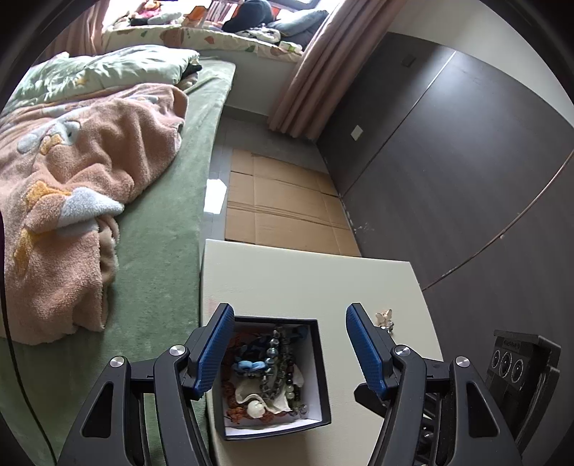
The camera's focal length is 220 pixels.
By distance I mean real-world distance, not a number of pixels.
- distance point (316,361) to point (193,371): 16.8 centimetres.
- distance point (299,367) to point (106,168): 37.0 centimetres.
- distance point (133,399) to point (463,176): 97.0 centimetres.
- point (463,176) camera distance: 61.0 centimetres.
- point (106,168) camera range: 21.9 centimetres.
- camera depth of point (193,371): 6.6 centimetres.
